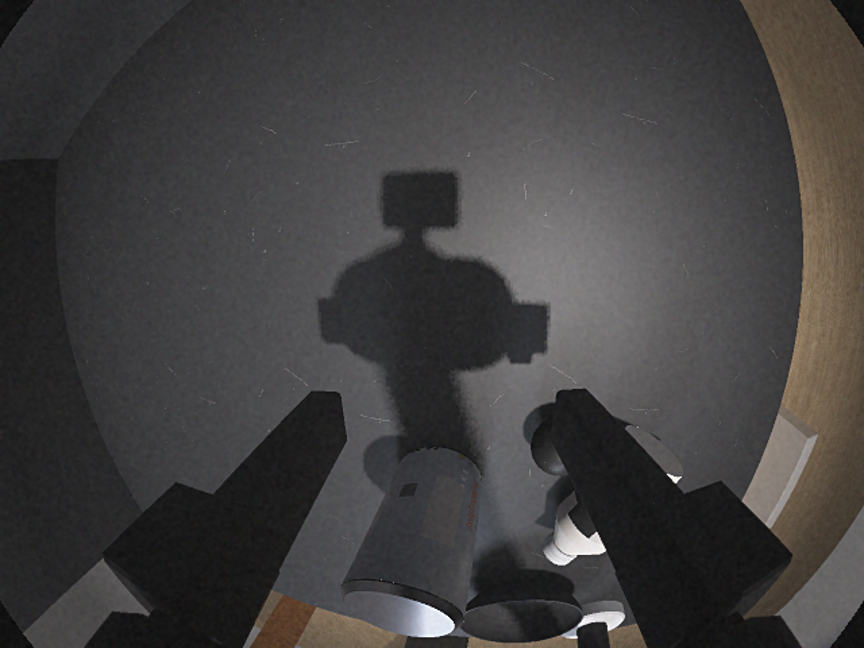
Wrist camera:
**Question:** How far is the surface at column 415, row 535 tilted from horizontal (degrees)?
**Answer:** 90

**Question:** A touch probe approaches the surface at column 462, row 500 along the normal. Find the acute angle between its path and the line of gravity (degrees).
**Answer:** 90

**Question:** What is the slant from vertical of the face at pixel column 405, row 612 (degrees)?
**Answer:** 90

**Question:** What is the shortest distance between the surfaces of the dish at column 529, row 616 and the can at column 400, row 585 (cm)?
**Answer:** 11.1

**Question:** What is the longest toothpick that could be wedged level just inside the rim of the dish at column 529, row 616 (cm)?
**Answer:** 13.1

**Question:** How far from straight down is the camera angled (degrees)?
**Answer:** 18

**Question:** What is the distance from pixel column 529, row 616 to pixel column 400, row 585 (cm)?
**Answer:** 31.0

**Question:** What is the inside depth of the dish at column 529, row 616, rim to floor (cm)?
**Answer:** 3.8

